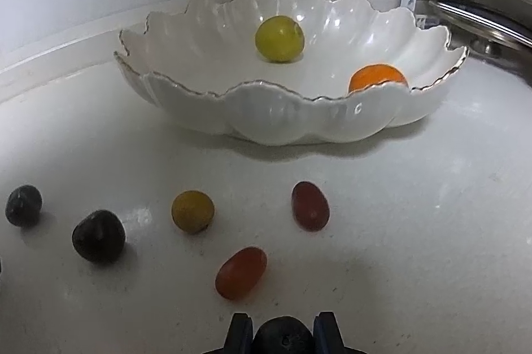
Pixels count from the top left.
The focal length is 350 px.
Knock the green grape at (279, 38) into the small yellow fruit at (193, 211): which way does the small yellow fruit at (193, 211) go on camera, right or left? -> Left.
Would the green grape at (279, 38) slide through a gap that the small yellow fruit at (193, 211) only barely fits through? -> No.
Would a stick that only spans the distance from the camera to the green grape at (279, 38) be long enough to touch the small yellow fruit at (193, 211) from the camera? -> Yes.
If the small yellow fruit at (193, 211) and the green grape at (279, 38) were moved into a crowded drawer, which would need the smaller clear patch, the small yellow fruit at (193, 211) or the green grape at (279, 38)? -> The small yellow fruit.
An arrow drawn on the photo from the green grape at (279, 38) to the small yellow fruit at (193, 211) points which way horizontally, left or right? -> Left.
